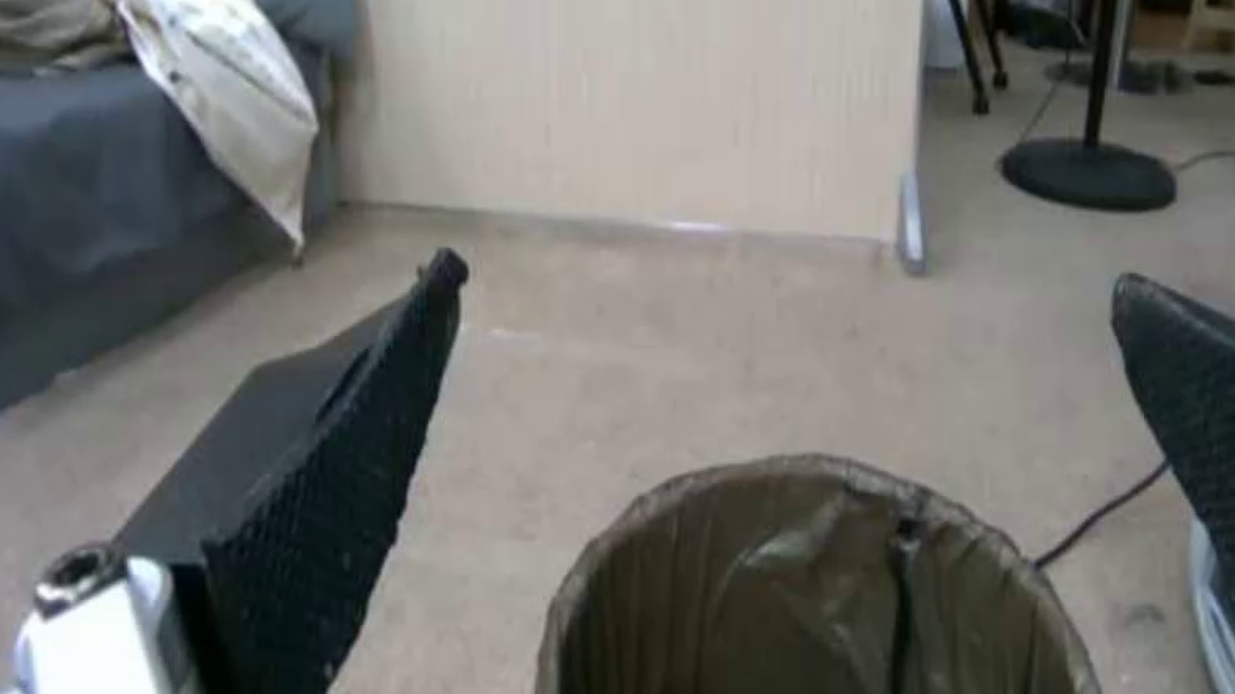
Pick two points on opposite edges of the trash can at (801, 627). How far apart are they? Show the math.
Real size ~ 23.9 cm
Edges: (546, 627), (1072, 627)
Size in pixels = 1072 - 546 = 526 px
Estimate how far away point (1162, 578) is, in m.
0.763
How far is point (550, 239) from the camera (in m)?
1.430
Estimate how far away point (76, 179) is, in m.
0.984
